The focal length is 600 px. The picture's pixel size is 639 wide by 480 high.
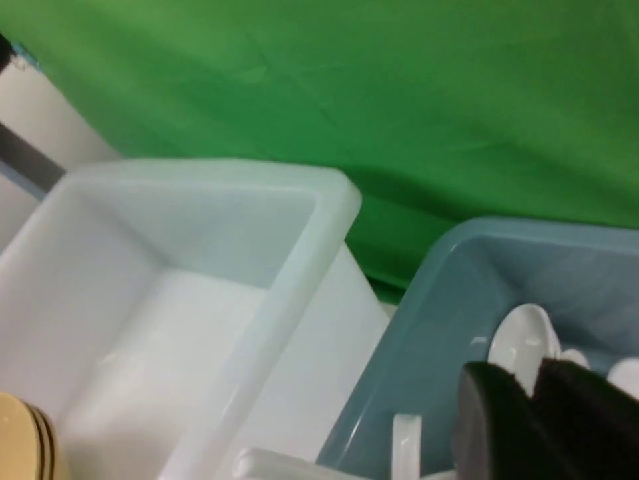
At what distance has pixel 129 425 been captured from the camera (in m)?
0.547

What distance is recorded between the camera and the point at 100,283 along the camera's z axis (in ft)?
2.049

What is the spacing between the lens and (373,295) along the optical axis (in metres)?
0.437

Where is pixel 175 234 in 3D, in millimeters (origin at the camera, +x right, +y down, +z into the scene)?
(-135, -5, 562)

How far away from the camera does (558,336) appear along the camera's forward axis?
14.20 inches

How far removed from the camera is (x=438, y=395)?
13.17 inches

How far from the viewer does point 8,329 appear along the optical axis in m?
0.574

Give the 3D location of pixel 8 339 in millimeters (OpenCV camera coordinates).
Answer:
(-300, 96, 575)

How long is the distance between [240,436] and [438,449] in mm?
108

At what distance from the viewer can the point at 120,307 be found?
2.103 ft

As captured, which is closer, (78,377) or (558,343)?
(558,343)

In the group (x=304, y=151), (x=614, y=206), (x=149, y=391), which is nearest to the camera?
(x=614, y=206)

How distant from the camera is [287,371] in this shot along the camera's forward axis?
35.4cm

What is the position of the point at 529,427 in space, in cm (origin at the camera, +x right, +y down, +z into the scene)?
(3.0, 2.7, 8.8)

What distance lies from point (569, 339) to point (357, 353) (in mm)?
134

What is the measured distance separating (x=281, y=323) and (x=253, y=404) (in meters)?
0.047

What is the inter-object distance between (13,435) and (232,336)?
0.193m

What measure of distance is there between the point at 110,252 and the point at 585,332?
18.11 inches

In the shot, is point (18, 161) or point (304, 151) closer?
point (304, 151)

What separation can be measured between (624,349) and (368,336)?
162 millimetres

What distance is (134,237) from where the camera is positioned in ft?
2.048

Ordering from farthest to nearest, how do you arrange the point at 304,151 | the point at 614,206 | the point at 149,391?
the point at 149,391, the point at 304,151, the point at 614,206

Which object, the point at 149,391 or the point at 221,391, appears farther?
the point at 149,391
